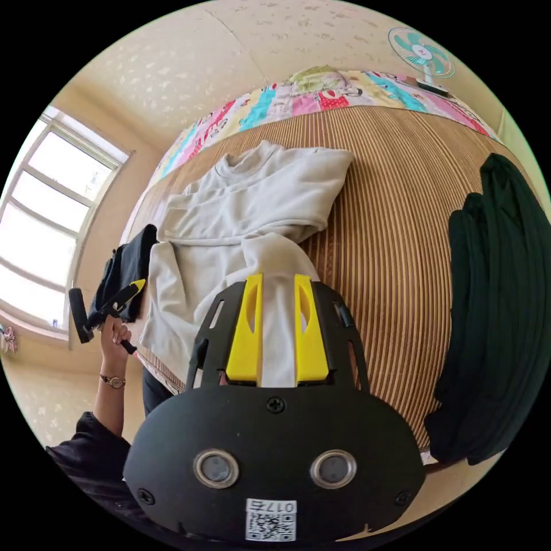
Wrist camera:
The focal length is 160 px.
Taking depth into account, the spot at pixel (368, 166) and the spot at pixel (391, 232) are 6.7 inches apart.
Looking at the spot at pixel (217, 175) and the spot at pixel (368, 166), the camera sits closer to the spot at pixel (368, 166).
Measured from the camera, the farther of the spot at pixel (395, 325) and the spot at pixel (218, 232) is the spot at pixel (218, 232).
